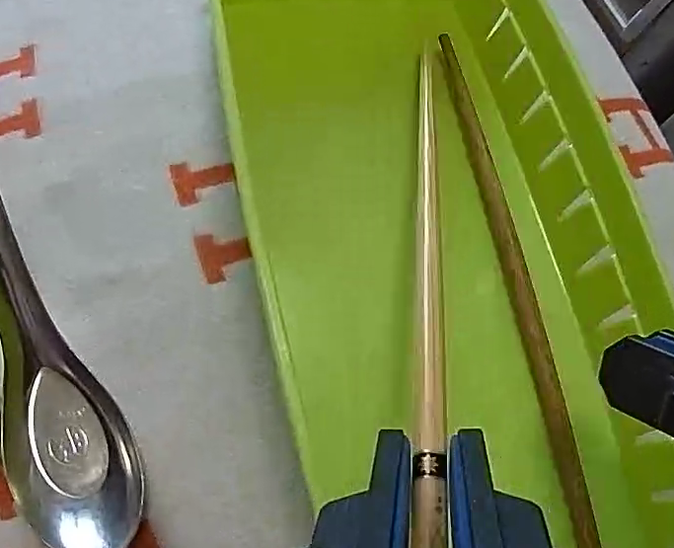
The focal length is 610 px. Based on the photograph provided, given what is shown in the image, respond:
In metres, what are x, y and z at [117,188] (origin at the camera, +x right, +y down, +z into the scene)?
(-0.073, -0.029, 0.192)

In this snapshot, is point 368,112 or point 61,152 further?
point 368,112

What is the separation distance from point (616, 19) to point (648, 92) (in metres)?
0.10

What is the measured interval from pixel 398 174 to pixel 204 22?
9.9 centimetres

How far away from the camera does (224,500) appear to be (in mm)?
165

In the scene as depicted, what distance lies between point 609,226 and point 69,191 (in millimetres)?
177

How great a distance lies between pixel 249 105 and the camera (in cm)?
20.9

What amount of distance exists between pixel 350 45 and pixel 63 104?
11.2cm

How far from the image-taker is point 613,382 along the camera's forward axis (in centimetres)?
13.8

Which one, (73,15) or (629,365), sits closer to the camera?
(629,365)

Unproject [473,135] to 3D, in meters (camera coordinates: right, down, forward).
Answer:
(0.049, -0.051, 0.216)

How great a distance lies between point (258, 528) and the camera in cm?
16.3

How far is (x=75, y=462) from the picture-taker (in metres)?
0.16

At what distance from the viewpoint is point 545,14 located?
0.633ft

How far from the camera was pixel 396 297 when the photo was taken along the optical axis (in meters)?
0.19

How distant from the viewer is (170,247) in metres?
0.19

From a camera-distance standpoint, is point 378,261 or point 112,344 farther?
point 378,261

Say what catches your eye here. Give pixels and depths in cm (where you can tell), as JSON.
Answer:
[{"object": "lime green tray", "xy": [323, 102], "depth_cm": 21.6}, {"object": "brown chopstick", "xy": [510, 260], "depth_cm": 20.0}, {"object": "pale wooden chopstick", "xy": [427, 260]}]
